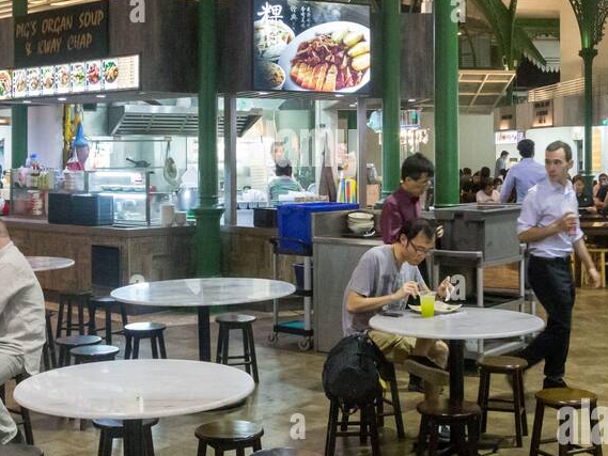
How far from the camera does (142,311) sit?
10.9m

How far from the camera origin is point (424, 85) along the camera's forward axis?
1237 cm

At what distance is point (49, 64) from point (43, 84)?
0.92 ft

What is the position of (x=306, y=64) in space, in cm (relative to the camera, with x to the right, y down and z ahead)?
(2, -189, 1105)

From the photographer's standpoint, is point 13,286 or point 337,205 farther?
point 337,205

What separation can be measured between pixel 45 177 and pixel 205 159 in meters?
3.03

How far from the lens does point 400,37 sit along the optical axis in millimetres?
11514

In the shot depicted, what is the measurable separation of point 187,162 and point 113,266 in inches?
155

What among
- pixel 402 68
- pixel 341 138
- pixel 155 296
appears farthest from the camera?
pixel 341 138

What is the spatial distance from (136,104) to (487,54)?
14266 millimetres

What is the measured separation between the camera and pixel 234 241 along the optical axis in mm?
11060

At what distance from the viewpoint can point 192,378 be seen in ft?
13.4

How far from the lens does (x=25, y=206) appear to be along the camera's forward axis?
12479 millimetres

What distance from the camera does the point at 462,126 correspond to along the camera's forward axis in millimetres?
24018

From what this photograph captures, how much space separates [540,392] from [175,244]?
631 cm

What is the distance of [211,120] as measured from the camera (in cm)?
1078

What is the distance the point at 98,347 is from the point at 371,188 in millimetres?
7614

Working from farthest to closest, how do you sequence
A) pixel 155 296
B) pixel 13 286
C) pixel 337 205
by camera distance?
pixel 337 205
pixel 155 296
pixel 13 286

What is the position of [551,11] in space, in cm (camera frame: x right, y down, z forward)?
(647, -566, 2500)

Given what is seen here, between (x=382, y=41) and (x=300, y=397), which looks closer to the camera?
(x=300, y=397)

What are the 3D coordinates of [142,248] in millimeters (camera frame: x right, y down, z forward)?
(-1786, 222, 10651)

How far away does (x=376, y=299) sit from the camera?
5383mm

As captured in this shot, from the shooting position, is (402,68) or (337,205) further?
(402,68)
